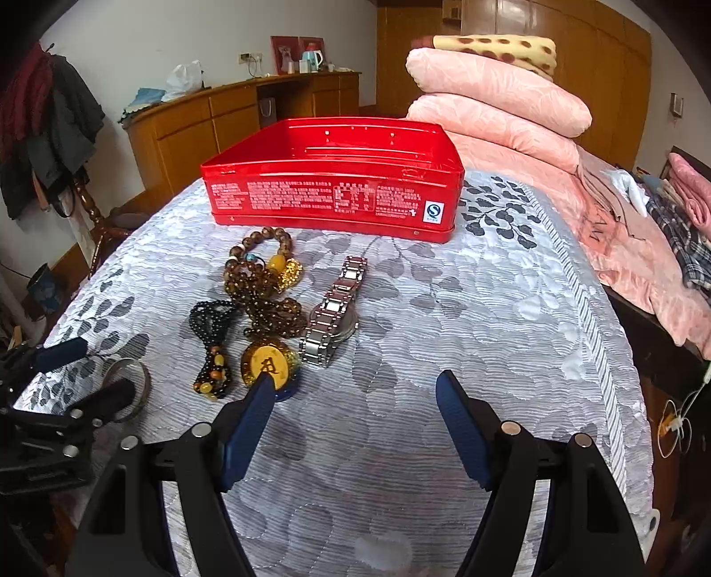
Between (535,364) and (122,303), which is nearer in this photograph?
(535,364)

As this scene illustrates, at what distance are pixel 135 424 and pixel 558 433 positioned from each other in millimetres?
253

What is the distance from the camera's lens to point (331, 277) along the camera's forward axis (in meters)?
0.200

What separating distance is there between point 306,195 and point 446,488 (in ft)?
0.748

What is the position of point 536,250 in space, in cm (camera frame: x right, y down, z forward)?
(18.1, -5.3, 22.7)

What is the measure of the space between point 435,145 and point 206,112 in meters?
1.502

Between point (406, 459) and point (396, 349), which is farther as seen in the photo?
point (396, 349)

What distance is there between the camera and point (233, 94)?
118.7cm

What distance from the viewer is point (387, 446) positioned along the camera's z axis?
0.119 metres

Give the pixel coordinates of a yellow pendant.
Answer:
(269, 365)

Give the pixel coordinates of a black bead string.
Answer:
(211, 328)

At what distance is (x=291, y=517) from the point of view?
0.094 meters

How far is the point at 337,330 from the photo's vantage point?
157 millimetres

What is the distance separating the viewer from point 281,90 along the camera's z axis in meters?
1.628

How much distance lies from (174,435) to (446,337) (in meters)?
0.172

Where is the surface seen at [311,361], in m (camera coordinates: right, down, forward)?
(-0.024, 0.033, 0.149)

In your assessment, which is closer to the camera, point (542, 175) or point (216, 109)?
point (542, 175)

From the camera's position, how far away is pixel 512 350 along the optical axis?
0.503ft

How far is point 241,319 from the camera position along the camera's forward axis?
0.568 feet

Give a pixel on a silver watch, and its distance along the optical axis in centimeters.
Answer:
(333, 315), 16.1 centimeters
